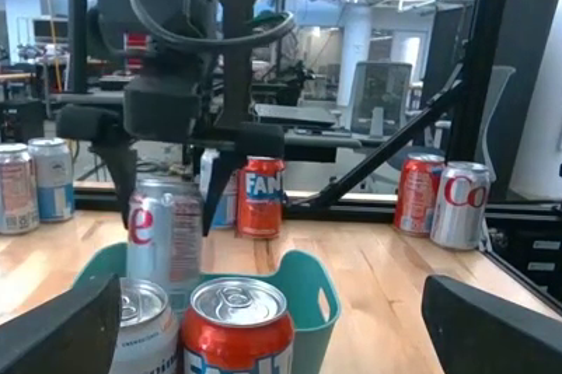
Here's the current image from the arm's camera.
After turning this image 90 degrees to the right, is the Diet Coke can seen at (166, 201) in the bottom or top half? top
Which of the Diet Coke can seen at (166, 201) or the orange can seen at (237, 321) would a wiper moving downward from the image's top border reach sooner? the Diet Coke can
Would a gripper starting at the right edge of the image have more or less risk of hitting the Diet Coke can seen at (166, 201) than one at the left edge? less
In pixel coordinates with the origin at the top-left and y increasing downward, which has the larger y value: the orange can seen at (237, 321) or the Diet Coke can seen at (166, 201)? the orange can
